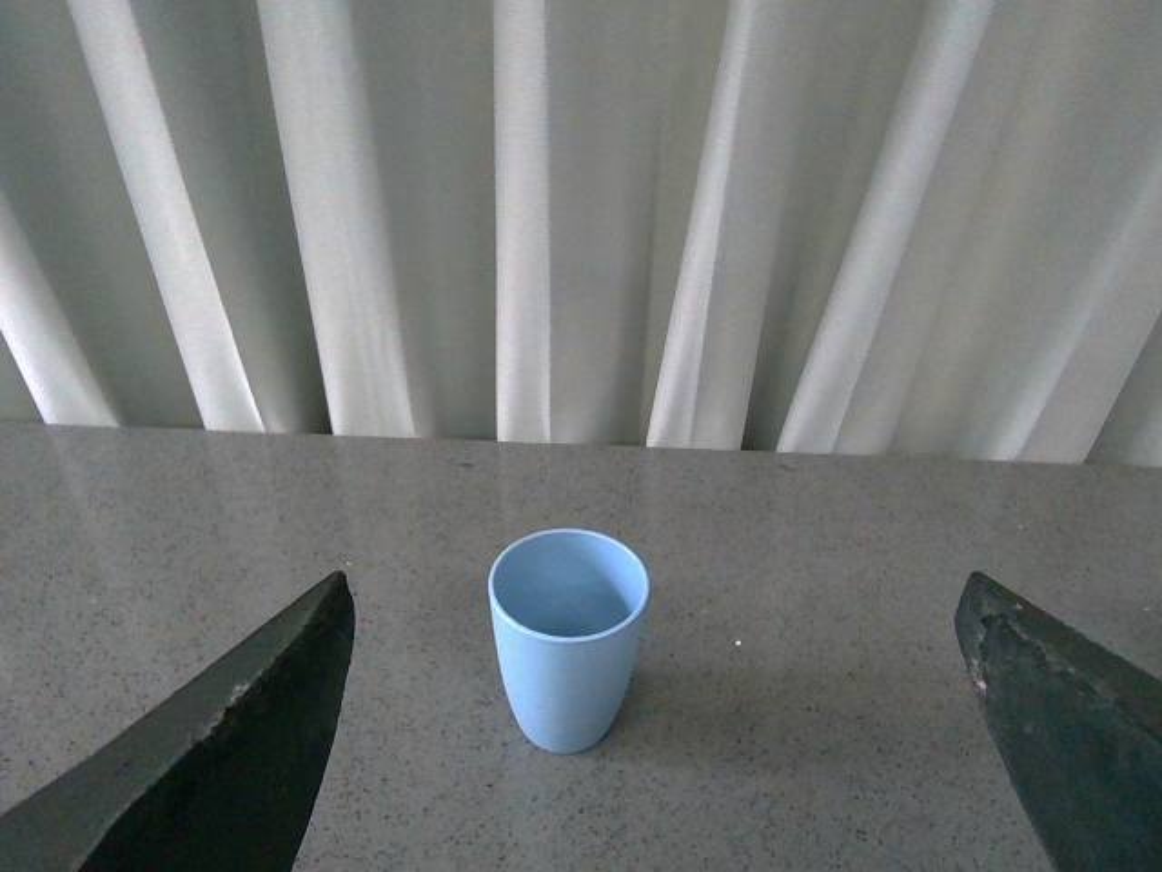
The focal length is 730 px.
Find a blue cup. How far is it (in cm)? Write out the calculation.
Position in the image: (567, 589)
Edge pixels: (569, 529), (569, 753)
Span in the image = 753 - 529 = 224 px
Physical span ≈ 11.9 cm
Depth = focal length × physical span / span in the image = 730 × 11.9 / 224 = 38.8 cm
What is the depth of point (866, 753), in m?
0.397
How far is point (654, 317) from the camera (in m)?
0.622
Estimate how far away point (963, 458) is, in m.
0.682
